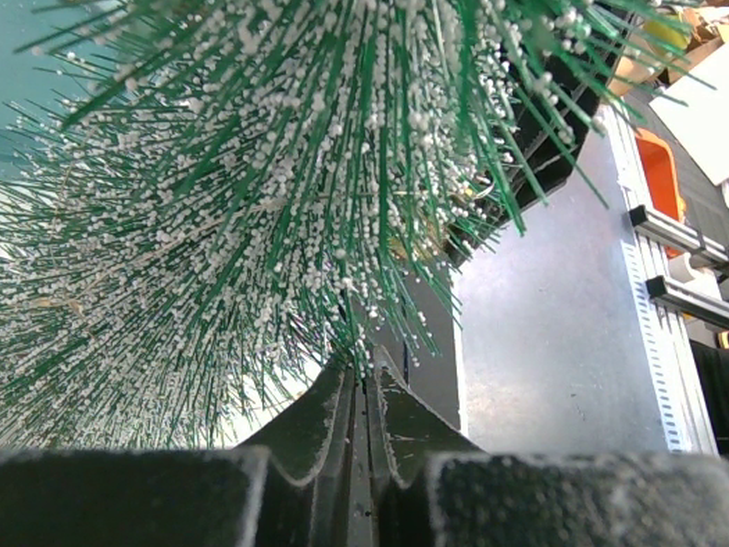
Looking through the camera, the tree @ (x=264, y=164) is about 11.3 cm away.
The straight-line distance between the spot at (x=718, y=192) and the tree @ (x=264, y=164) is 390.6 cm.
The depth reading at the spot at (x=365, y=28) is 8.8 cm.
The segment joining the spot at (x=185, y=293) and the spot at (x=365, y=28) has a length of 9.2 cm.
